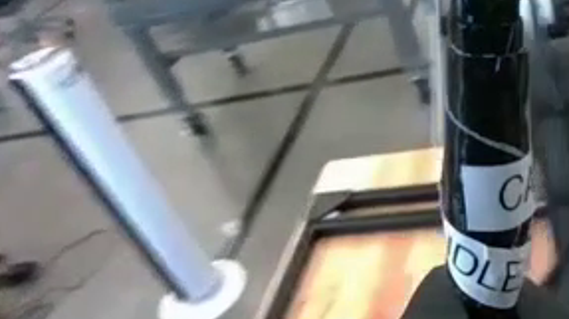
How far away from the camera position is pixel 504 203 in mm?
79

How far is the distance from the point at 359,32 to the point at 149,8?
1142 mm

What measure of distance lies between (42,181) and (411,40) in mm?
2122

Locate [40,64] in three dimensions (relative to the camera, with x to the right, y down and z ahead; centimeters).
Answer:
(-61.2, -24.4, 184.7)

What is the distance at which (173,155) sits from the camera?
3.29 meters

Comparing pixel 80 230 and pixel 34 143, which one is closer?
pixel 80 230

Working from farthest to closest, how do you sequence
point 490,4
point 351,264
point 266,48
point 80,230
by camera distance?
point 266,48
point 80,230
point 351,264
point 490,4

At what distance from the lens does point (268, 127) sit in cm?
312.3

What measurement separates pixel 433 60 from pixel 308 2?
2.015ft

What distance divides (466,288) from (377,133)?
263.4cm

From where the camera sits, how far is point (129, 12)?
300.4 cm

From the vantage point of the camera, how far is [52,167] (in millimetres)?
3775

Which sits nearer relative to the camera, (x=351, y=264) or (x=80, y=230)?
(x=351, y=264)

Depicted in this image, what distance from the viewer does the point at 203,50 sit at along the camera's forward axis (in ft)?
10.26

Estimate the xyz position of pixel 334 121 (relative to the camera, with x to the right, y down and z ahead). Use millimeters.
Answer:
(232, -168, 2908)

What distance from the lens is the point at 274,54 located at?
148.53 inches

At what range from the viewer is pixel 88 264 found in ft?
9.32
